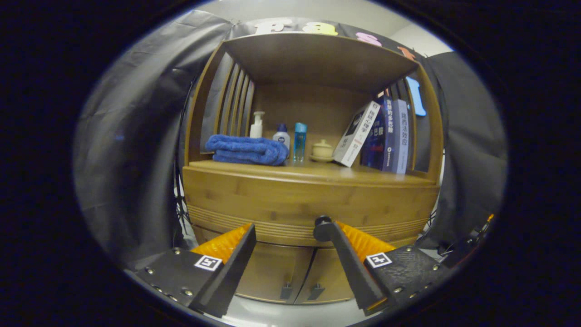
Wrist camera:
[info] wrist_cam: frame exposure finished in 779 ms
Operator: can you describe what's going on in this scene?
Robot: a gripper with orange and black fingers is facing a wooden cabinet with an open shelf, a drawer and doors below. the shelf holds a blue towel, some bottles, a small lidded pot and a few books, and there's dark sheeting on both sides.
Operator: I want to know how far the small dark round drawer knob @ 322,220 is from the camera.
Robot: 19.6 centimeters
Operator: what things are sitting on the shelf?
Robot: there's a folded blue towel, a few bottles, a little cream lidded jar and some books.
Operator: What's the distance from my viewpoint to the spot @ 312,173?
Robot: 24.3 centimeters
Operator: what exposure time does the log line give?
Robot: the log line gives 779 ms.
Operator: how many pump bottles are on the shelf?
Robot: just one
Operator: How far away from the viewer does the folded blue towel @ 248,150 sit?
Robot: 28.0 centimeters
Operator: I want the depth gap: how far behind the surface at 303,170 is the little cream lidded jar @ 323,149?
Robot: 20.2 centimeters
